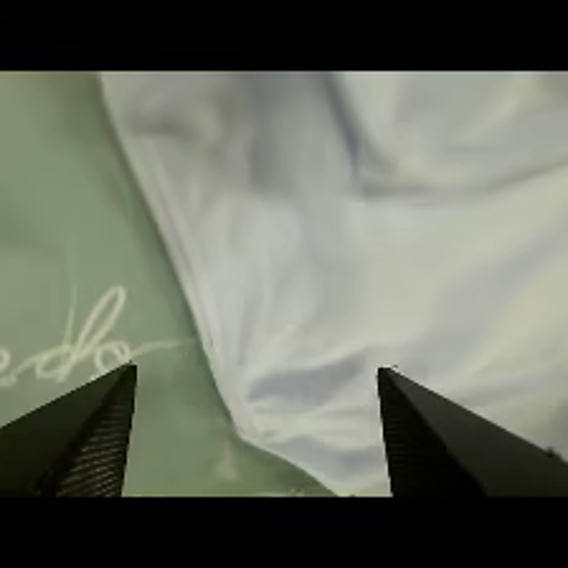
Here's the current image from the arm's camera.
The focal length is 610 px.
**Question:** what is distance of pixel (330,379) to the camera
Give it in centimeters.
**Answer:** 26.3 cm

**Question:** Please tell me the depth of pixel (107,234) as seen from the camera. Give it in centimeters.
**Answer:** 18.8 cm

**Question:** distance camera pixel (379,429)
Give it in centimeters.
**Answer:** 29.8 cm

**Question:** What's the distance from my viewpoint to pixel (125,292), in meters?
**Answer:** 0.204 m

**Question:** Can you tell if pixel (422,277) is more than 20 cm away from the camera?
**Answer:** Yes

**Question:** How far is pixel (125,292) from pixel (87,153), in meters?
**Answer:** 0.051 m

